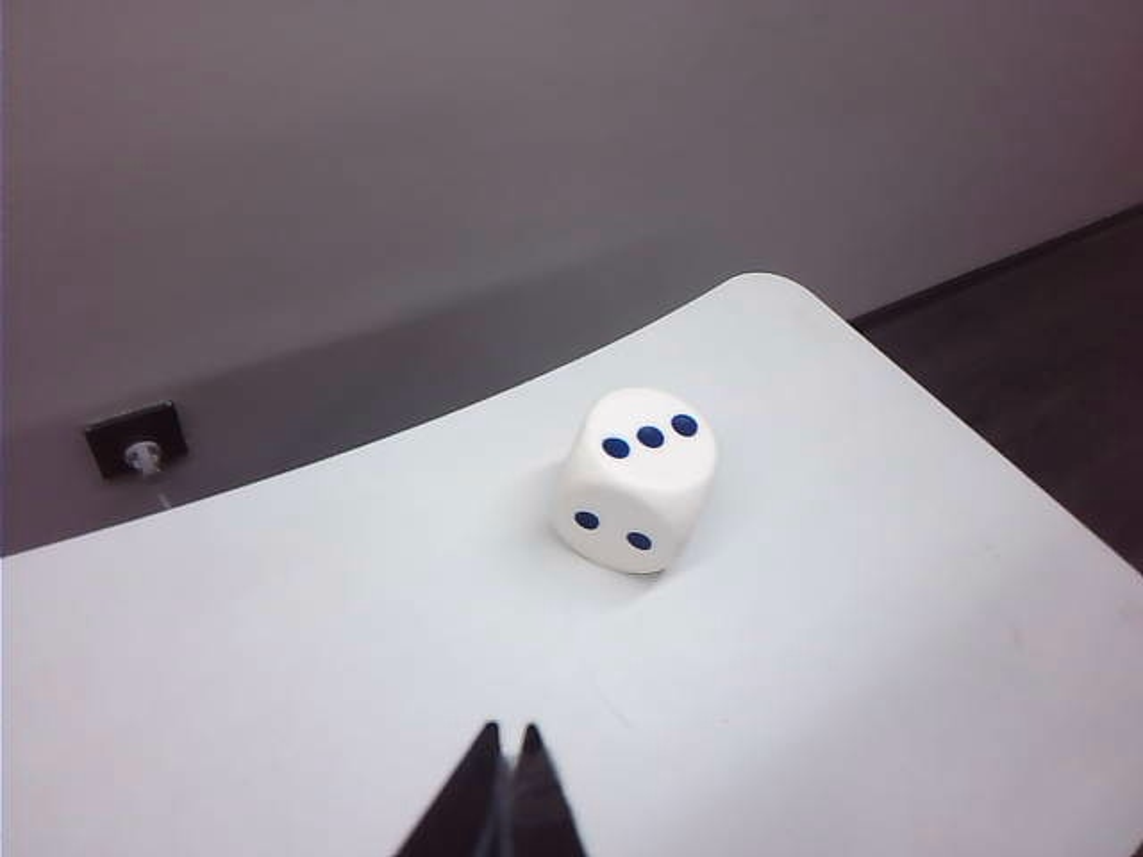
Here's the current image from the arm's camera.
need width of the dice
No need to be exact. Tell me briefly. Answer: I'd estimate 8 cm.
Determine the distance from the dice near (638, 479) to the small dark wall fitting near (134, 434). No need to be exact. Tell me briefly. Answer: Close to 65 cm.
Seen from the camera, which is farther off, the dice or the small dark wall fitting? Tell me briefly. Answer: That would be the small dark wall fitting.
